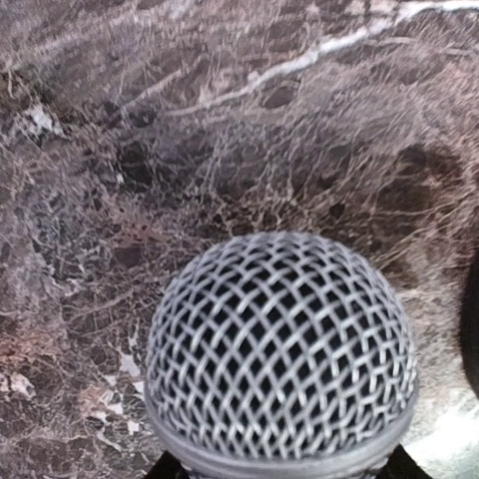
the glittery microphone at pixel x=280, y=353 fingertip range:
0.05 metres
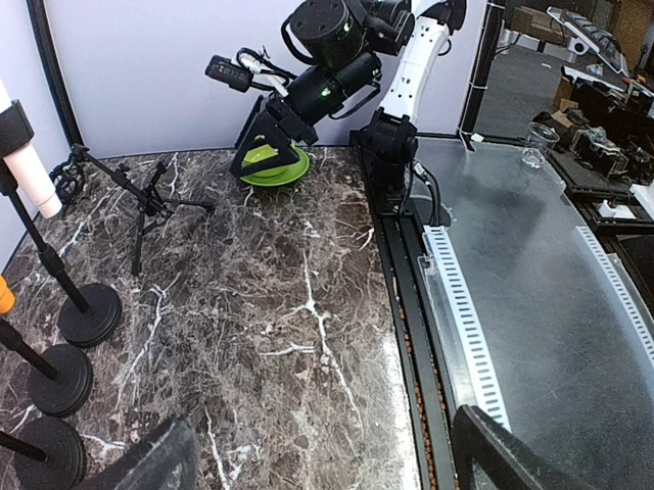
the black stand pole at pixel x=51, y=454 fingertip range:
0.42 metres
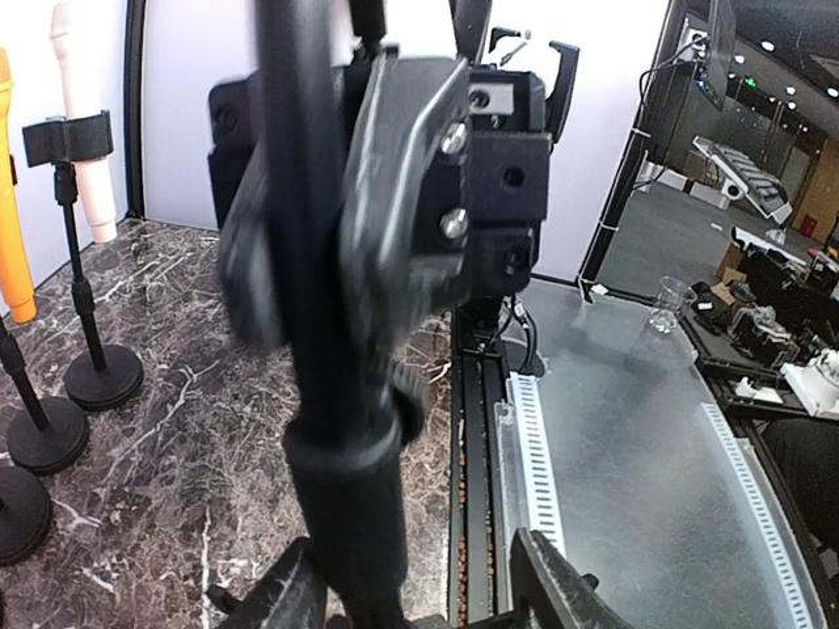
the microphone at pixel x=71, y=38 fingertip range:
0.42 metres
